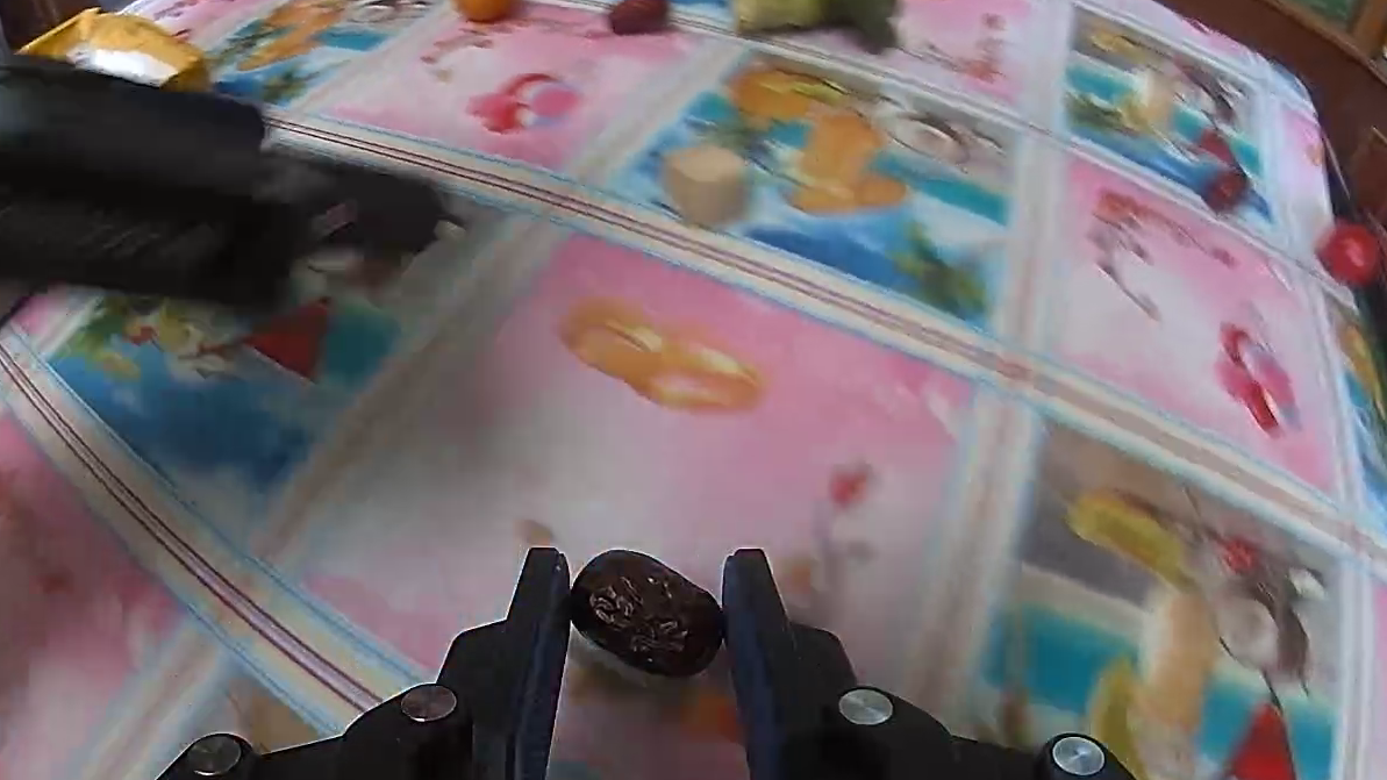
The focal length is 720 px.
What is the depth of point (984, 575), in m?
0.144
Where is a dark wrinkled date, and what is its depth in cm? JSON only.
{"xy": [648, 629], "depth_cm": 11.9}
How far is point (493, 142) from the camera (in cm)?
24.1
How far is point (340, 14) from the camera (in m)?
0.333
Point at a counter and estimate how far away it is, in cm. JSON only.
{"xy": [760, 365], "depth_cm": 18.0}
